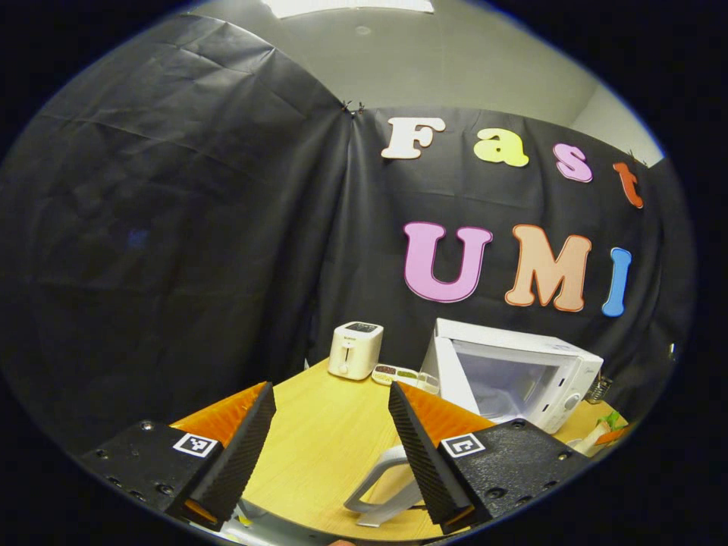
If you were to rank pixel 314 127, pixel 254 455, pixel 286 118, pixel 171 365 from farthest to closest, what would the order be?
pixel 314 127 > pixel 286 118 > pixel 171 365 > pixel 254 455

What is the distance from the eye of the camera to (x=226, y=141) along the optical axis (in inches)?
17.24

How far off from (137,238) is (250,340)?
41.1cm

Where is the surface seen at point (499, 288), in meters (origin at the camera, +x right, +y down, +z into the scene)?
(0.448, 0.054, 0.709)

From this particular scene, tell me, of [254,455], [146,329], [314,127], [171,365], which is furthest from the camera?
[314,127]

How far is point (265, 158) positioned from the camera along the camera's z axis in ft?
1.88

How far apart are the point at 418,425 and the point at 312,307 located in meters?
0.81

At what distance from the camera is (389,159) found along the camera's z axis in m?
0.91

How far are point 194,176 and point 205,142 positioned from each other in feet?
0.33

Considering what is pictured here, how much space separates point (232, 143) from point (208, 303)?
1.489ft

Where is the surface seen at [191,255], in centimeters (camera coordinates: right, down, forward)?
(-36.6, -4.6, 42.3)

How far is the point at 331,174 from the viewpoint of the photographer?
880mm

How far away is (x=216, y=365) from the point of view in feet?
1.57

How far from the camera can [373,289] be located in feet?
2.87

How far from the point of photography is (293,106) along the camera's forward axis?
25.12 inches

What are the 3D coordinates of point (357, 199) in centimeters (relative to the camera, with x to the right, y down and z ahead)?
(-2.0, -33.7, 93.4)

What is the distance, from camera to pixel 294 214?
713 millimetres

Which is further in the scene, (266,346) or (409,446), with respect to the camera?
(266,346)

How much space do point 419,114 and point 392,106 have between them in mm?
177

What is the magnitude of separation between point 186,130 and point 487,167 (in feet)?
3.14

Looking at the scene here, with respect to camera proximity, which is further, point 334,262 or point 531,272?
point 334,262

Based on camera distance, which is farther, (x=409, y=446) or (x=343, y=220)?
(x=343, y=220)

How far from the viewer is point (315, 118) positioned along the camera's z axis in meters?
0.77
